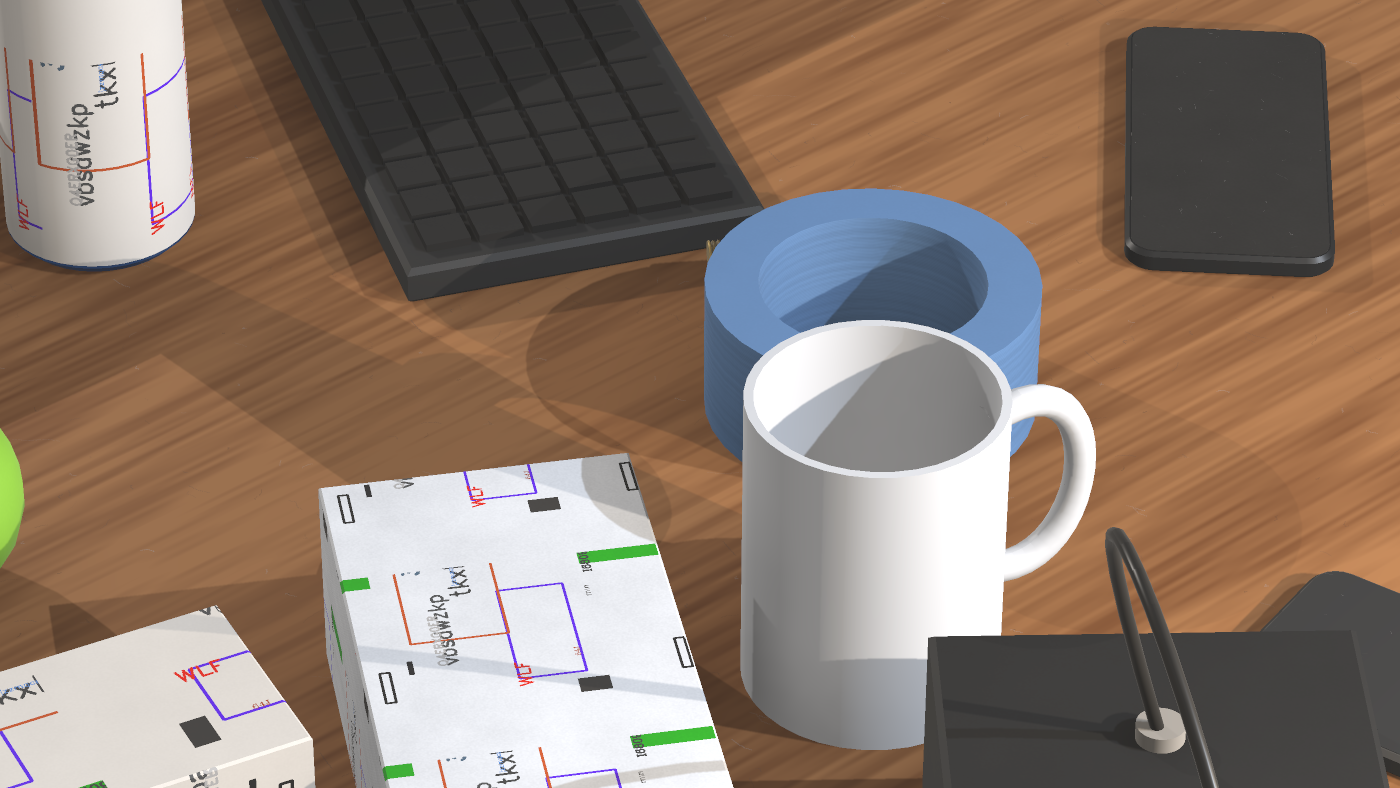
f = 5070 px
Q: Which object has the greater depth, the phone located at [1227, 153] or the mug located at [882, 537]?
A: phone
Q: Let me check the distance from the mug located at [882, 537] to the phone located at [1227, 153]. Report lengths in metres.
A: 0.4
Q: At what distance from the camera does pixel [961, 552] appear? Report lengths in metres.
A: 1.5
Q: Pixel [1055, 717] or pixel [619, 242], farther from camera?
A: pixel [619, 242]
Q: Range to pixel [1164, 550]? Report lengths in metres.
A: 1.6
